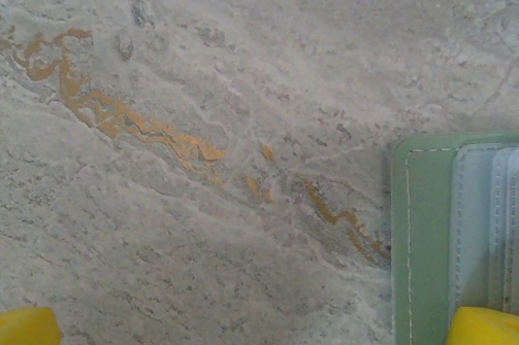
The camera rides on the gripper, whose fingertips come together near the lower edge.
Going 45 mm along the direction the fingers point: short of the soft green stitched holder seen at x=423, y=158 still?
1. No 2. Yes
1.
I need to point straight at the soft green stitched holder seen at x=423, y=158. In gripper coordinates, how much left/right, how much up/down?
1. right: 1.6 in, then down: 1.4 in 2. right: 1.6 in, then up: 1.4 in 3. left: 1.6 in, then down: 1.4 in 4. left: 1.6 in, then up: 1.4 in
2.
